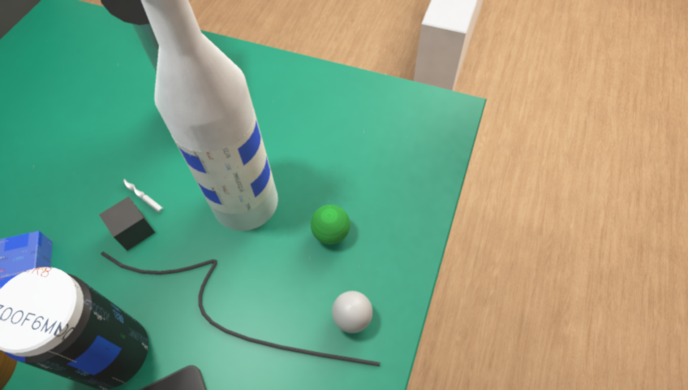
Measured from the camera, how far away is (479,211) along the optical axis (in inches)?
60.28

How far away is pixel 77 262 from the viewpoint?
52.3cm

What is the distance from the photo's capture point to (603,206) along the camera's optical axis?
1.529m

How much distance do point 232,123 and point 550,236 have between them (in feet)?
4.336

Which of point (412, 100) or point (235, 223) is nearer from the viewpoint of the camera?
point (235, 223)

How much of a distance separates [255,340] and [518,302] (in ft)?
3.585

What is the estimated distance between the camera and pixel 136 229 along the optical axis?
1.690ft

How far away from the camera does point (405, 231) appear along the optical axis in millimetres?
533

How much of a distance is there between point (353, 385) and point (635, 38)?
2.037 meters

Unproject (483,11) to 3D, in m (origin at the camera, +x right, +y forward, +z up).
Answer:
(0.589, 2.023, 0.774)

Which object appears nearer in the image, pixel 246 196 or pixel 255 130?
pixel 255 130

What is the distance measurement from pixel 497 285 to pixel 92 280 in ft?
3.804

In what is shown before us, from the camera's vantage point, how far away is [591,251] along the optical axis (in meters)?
1.451

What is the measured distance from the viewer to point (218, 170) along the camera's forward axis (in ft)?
1.424

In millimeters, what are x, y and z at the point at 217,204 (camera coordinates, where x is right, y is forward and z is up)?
(-130, 492, -10)

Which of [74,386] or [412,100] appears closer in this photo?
[74,386]

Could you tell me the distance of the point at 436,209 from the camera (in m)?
0.547
